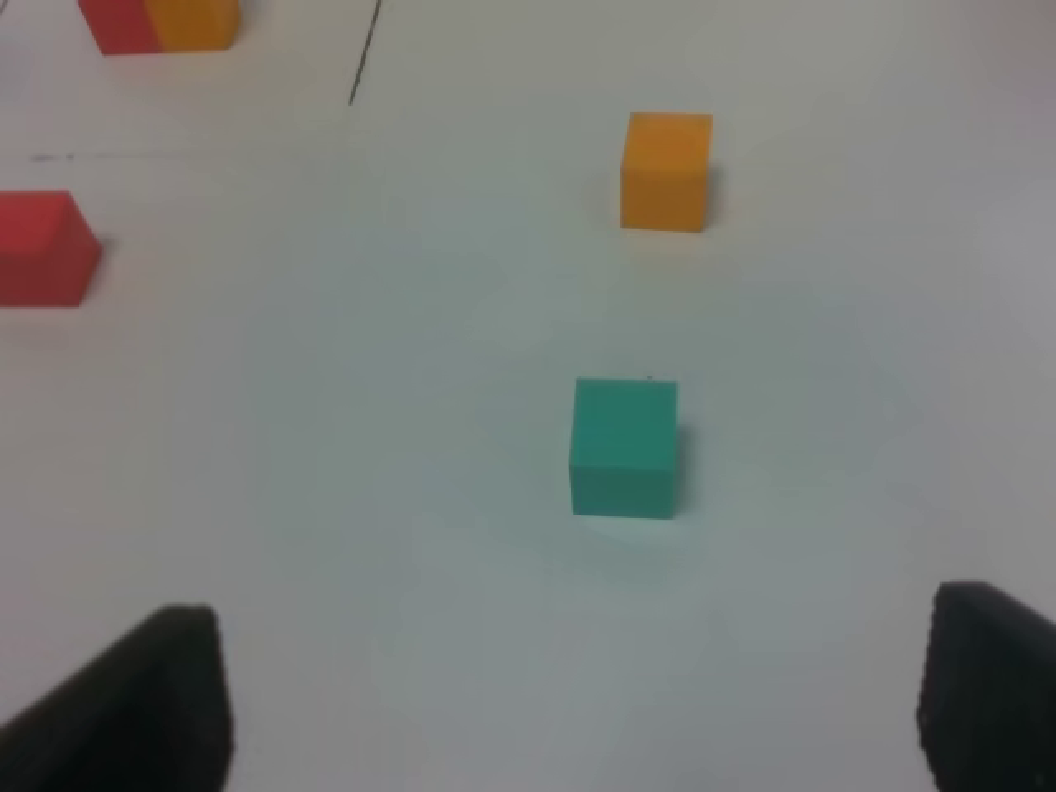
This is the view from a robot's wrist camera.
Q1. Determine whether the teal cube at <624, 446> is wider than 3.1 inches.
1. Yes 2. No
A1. 2

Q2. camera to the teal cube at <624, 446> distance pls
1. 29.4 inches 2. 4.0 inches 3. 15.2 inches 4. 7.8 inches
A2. 3

